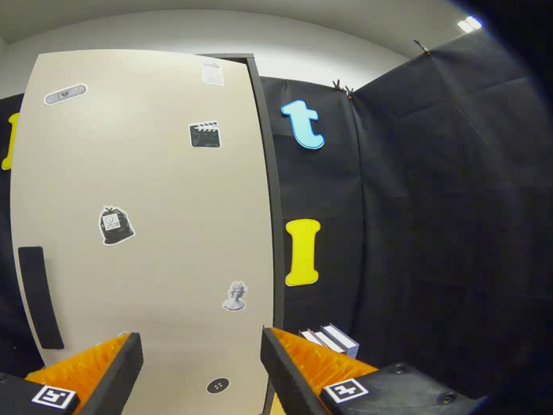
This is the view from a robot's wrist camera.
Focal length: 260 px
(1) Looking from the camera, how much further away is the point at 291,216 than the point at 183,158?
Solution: My estimate is 28.9 inches.
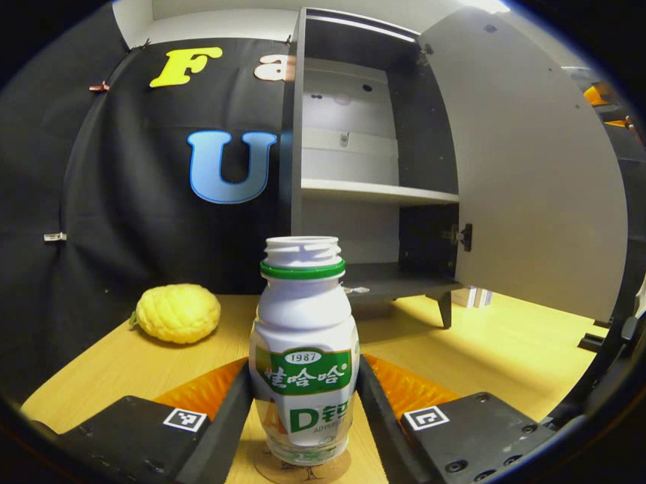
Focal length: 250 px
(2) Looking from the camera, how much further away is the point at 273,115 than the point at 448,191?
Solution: My estimate is 11.8 inches.
